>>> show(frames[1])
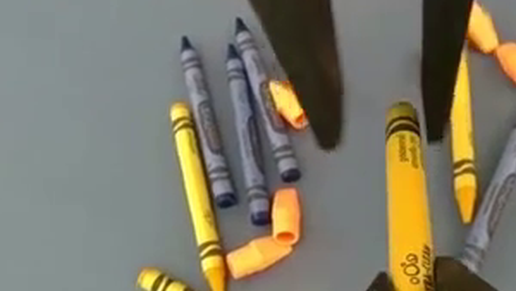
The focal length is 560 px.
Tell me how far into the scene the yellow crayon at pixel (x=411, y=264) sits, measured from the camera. 9.6 cm
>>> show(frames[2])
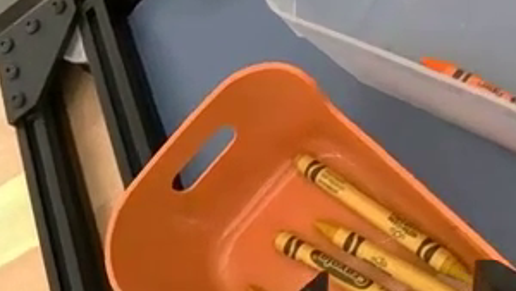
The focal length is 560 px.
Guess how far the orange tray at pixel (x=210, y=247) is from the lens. 25.1 cm
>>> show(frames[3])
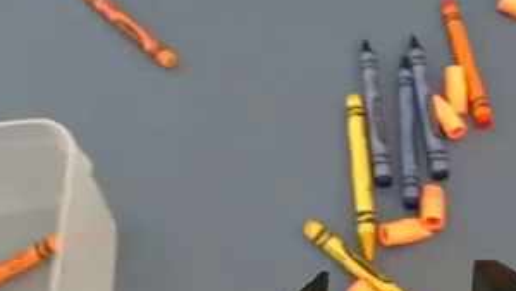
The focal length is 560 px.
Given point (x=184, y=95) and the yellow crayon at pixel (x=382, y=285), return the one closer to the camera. the yellow crayon at pixel (x=382, y=285)
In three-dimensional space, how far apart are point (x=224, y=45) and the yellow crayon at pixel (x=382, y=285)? 16.9 cm
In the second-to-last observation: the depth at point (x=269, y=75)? 20.9 cm
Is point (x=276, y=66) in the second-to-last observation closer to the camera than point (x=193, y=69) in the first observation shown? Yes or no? yes
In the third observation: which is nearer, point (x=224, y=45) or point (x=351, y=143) point (x=351, y=143)
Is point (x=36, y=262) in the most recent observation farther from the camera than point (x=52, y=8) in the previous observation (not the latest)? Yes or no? no
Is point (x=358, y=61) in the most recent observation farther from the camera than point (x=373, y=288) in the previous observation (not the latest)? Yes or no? yes
